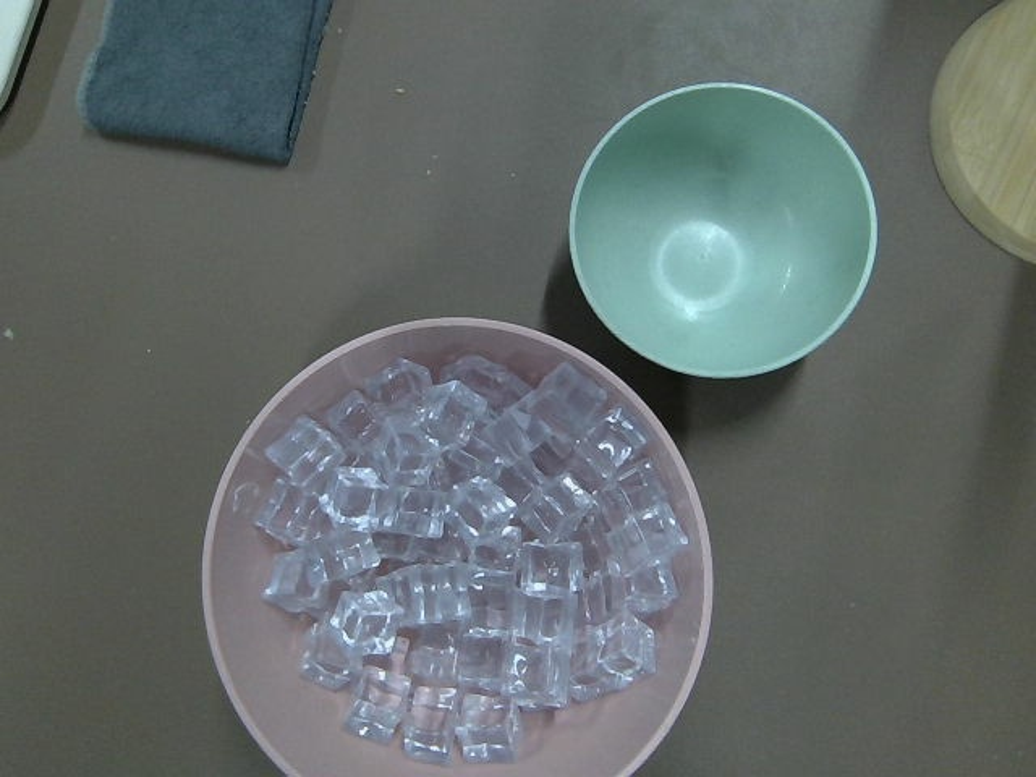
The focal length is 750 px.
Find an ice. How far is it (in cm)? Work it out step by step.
Pixel: (491, 719)
Endpoints: (457, 727), (522, 727)
Apparent size = 522 - 457 = 65 px
Physical size ~ 2.8 cm
Distance from the camera = focal length * physical size / apparent size = 750 * 2.8 / 65 = 32.3 cm
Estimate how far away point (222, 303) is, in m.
0.408
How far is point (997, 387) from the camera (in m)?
0.371
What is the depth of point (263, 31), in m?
0.411
